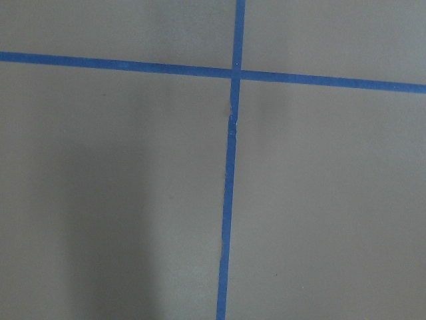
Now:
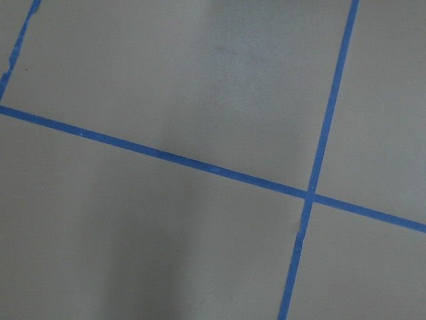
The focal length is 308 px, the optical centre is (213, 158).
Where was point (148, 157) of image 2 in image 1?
[44, 65]
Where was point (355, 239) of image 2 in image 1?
[291, 111]
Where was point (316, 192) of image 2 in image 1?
[242, 68]
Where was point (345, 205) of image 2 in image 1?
[276, 76]
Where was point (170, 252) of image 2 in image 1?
[96, 164]
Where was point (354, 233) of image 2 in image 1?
[290, 105]
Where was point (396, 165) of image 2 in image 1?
[326, 21]
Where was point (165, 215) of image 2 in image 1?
[80, 126]
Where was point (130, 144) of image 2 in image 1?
[20, 54]
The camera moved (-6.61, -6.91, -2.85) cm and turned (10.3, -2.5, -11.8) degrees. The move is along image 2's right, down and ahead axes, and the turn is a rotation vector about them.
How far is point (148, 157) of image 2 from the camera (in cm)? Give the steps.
Match in image 1: (44, 65)
Lens distortion: small
Without the rotation = (44, 65) rotated by (-10.3, 2.5, 11.8) degrees = (84, 95)
Parallax in x = 84 - 148 = -64 px
Pixels from centre = 84 - 213 = -129 px
Depth = (focal length * move right - pixels from centre * move ahead) / parallax = (308 * (-6.61) - (-129) * (-2.85)) / (-64) = (-2035.88 - 367.65) / (-64) = -2403.53 / (-64) = 37.6 cm
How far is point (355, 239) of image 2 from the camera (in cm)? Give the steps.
Match in image 1: (291, 111)
Lens distortion: small
Without the rotation = (291, 111) rotated by (-10.3, 2.5, 11.8) degrees = (307, 185)
Parallax in y = 185 - 239 = -54 px
Pixels from centre = 185 - 158 = 27 px
Depth = (focal length * move down - pixels from centre * move ahead) / parallax = (308 * (-6.91) - 27 * (-2.85)) / (-54) = (-2128.28 - (-76.95)) / (-54) = -2051.33 / (-54) = 38.0 cm
